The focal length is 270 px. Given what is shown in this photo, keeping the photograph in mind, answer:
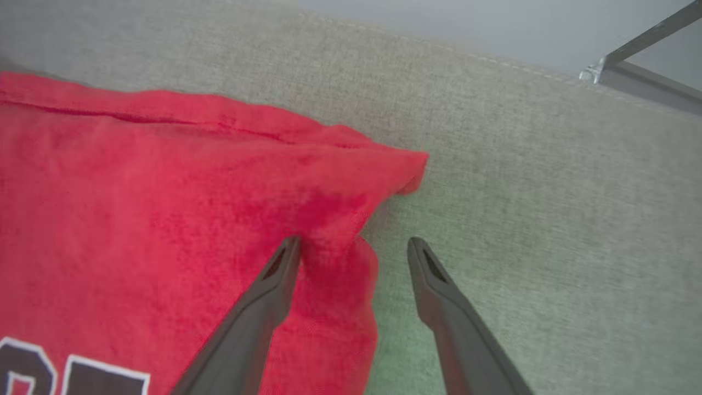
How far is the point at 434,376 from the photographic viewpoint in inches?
5.35

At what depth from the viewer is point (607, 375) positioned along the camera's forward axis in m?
0.14

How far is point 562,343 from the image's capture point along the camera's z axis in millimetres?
133

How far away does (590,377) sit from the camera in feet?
0.45

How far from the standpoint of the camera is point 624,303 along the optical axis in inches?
5.26

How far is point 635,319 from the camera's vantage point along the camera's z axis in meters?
0.14

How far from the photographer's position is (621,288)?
0.13 meters

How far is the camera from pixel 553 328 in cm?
13.1

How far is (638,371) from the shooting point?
0.456 feet
